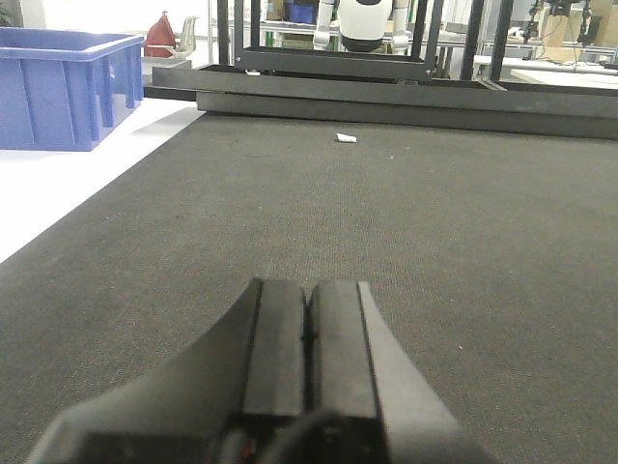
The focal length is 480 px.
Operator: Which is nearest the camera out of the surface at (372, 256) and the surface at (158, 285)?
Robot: The surface at (158, 285)
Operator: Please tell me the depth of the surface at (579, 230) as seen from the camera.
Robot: Roughly 52.6 cm
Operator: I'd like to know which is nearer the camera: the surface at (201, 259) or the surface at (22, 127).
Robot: The surface at (201, 259)
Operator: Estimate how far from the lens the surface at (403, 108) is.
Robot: Roughly 94.5 cm
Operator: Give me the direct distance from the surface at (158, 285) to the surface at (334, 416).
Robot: Roughly 33.3 cm
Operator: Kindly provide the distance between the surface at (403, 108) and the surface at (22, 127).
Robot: Roughly 67.9 cm
